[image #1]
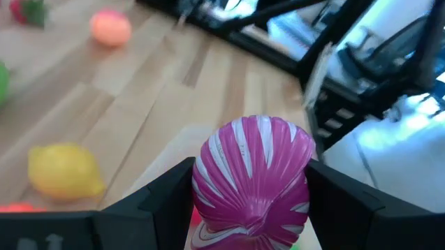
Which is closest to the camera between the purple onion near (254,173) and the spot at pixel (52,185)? purple onion near (254,173)
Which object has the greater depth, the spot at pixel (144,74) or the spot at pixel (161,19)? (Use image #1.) spot at pixel (161,19)
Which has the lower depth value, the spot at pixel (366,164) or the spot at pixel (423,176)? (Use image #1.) spot at pixel (366,164)
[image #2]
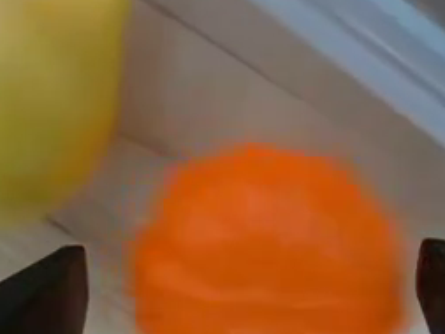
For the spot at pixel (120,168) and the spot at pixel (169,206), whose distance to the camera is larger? spot at pixel (120,168)
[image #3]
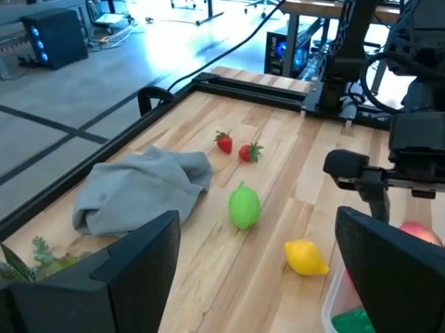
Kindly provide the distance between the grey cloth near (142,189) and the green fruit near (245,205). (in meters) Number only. 0.157
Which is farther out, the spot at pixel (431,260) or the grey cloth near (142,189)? grey cloth near (142,189)
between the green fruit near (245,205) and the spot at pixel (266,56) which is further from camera spot at pixel (266,56)
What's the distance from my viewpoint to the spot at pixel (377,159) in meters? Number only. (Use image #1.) 2.356
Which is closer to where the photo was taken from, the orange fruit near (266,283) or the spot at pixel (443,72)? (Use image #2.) orange fruit near (266,283)
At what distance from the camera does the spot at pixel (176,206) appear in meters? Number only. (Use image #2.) 0.098
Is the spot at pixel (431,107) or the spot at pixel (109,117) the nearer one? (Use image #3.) spot at pixel (431,107)
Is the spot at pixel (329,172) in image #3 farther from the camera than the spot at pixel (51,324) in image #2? yes
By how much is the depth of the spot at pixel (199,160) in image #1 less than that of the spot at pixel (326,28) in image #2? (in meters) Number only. 0.035
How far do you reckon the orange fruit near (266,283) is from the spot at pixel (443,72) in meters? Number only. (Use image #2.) 0.060
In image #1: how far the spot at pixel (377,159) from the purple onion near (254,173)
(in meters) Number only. 2.830
